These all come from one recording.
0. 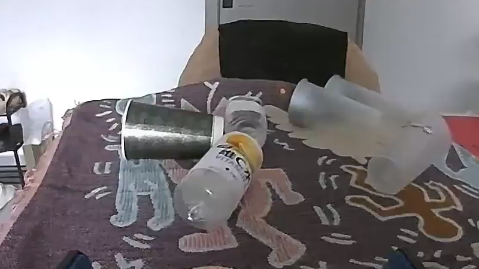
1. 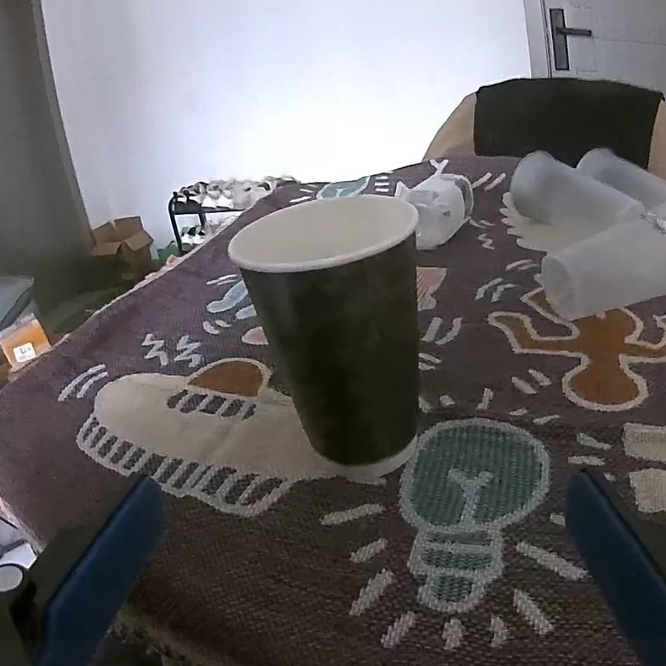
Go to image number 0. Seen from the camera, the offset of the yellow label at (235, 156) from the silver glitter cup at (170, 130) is 87 mm right, 33 mm down and 83 mm back.
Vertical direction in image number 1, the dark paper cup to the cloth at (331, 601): down.
